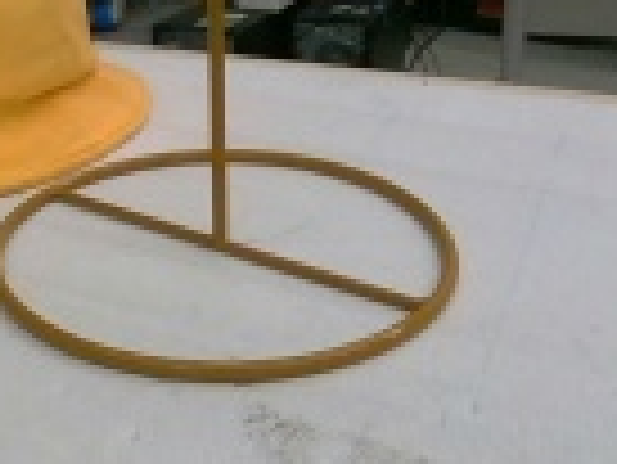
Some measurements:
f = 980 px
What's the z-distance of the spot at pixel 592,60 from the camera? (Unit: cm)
261.9 centimetres

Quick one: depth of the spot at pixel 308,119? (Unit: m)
0.467 metres

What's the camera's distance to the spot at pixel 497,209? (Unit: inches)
15.1 inches

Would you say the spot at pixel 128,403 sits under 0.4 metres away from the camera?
Yes

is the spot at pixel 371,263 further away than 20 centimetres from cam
Yes

